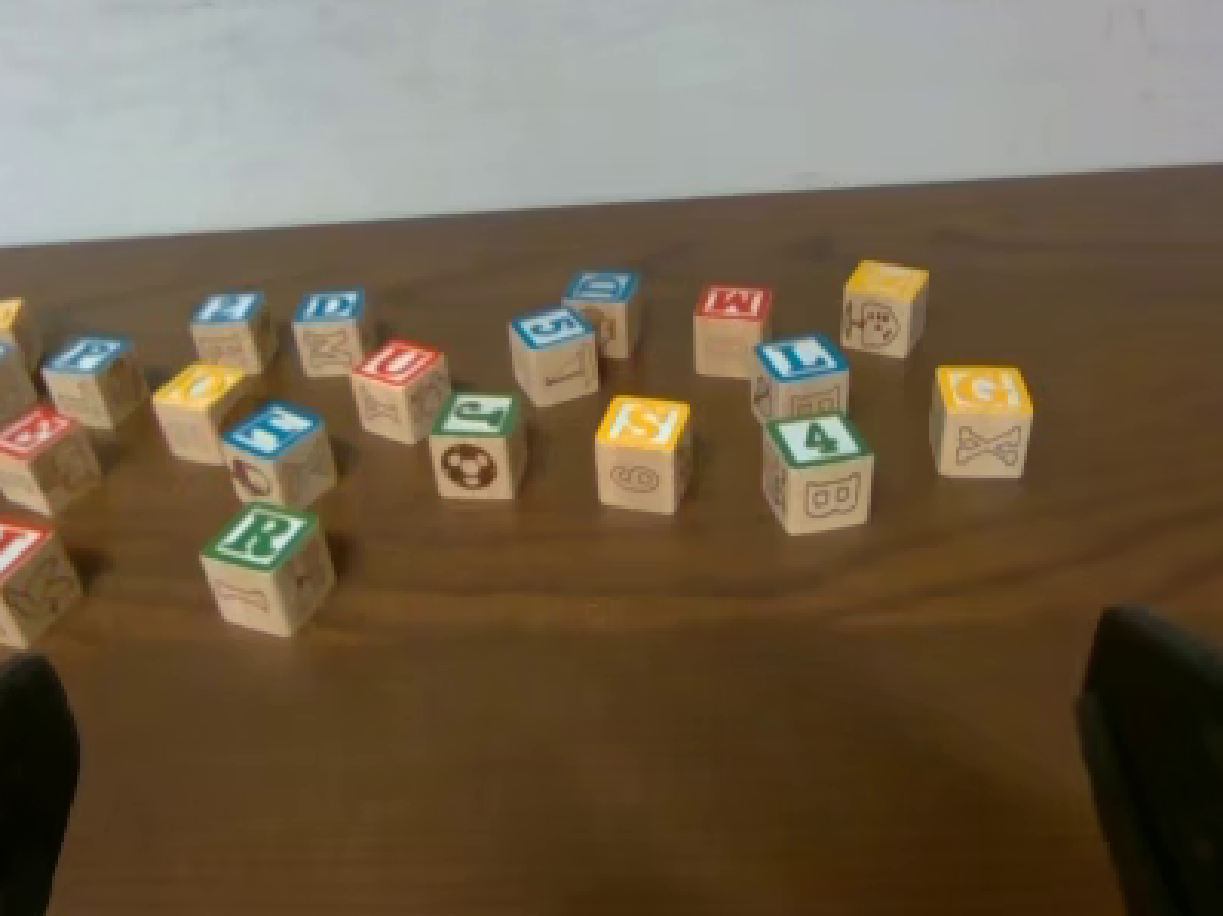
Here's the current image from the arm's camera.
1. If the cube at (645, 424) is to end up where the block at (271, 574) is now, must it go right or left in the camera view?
Left
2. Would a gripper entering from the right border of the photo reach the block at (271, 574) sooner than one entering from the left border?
No
